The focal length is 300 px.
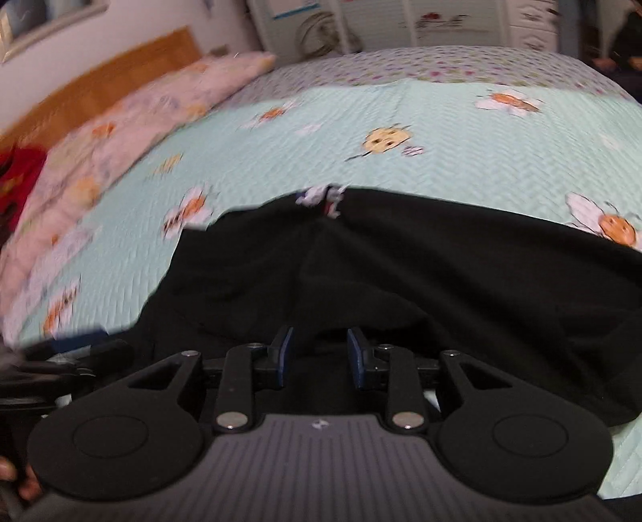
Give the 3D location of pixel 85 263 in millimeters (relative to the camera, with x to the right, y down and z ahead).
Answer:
(-495, 5, 487)

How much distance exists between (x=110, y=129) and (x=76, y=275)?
2.608 feet

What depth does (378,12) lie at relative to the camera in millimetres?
1738

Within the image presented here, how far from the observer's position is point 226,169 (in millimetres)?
555

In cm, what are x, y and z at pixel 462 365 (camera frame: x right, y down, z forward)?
(4.4, 3.2, 8.1)

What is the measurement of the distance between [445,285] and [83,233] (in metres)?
0.84

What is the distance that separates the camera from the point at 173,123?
1.04 meters

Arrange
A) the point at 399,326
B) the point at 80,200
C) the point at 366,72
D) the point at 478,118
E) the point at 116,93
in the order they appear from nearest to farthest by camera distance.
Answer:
the point at 399,326 → the point at 478,118 → the point at 80,200 → the point at 366,72 → the point at 116,93

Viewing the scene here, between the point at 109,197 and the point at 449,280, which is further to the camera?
the point at 109,197

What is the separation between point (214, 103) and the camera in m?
1.23

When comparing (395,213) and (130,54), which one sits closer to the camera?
(395,213)

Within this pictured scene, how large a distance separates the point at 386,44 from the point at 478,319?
256.0cm

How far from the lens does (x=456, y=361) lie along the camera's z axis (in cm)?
8.2

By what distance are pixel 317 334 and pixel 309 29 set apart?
2762mm

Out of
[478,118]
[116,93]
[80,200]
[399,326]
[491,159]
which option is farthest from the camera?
[116,93]

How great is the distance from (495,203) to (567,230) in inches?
4.17

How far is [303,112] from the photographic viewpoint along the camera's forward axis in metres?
0.68

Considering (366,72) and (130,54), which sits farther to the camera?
(130,54)

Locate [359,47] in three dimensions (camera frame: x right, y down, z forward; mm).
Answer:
(323, -1784, 2034)

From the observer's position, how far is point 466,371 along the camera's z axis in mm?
79

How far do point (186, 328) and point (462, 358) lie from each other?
0.24 meters

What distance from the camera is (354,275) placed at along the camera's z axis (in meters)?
0.24

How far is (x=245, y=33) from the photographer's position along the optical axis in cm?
225.8
